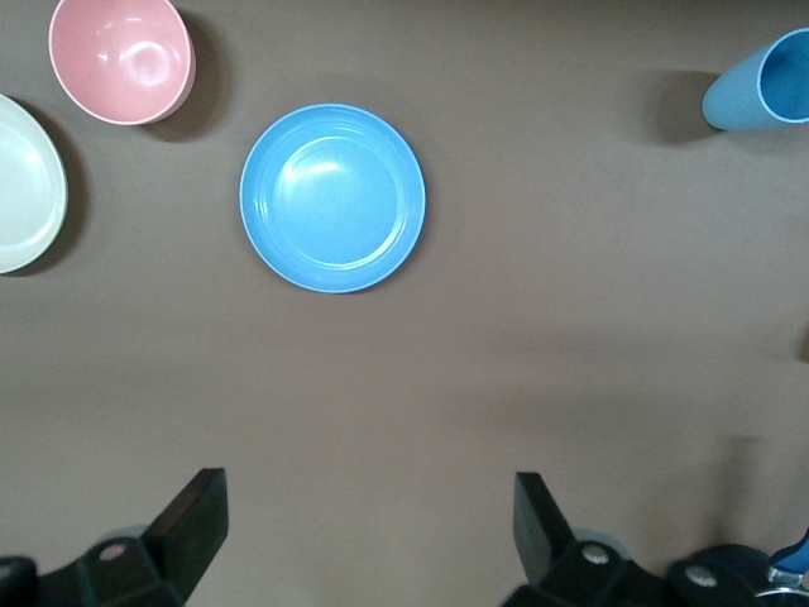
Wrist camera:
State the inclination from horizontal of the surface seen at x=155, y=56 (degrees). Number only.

6

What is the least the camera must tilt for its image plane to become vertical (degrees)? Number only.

80

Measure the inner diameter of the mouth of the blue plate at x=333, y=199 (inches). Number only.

7.3

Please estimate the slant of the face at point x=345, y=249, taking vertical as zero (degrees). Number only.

89

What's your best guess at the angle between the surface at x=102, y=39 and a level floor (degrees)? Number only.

31

